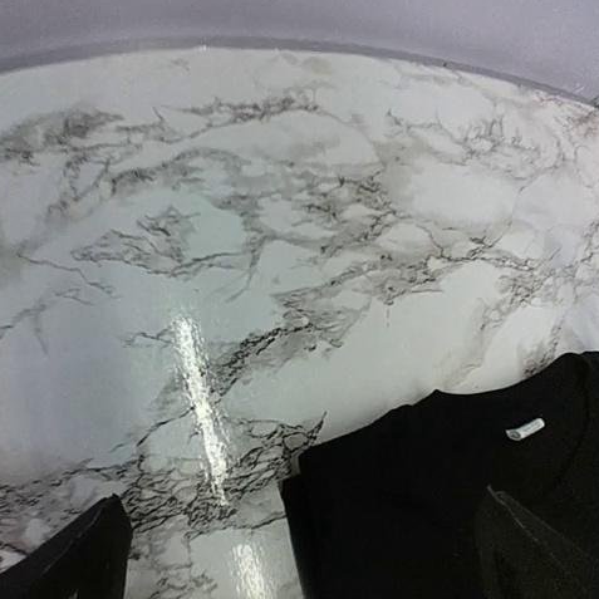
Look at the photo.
Would cropping away the right half of the photo leave the part of the black cloth @ (x=530, y=561) in it?

No.

Suppose the image were accidentally flipped top-to-bottom. On which side of centre would the black cloth @ (x=530, y=561) then be, right or left?

Right.

